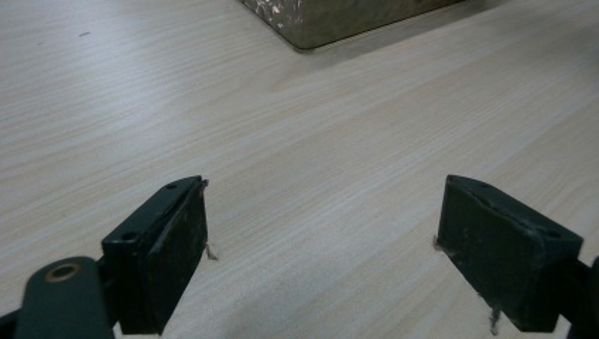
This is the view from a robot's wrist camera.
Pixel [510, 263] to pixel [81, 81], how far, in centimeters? 27.3 cm.
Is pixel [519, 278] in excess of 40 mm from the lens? Yes.
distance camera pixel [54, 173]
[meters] 0.170 m.
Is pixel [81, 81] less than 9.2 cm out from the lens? No.
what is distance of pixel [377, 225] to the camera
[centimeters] 16.4 cm.
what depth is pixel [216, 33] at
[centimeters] 28.0 cm.
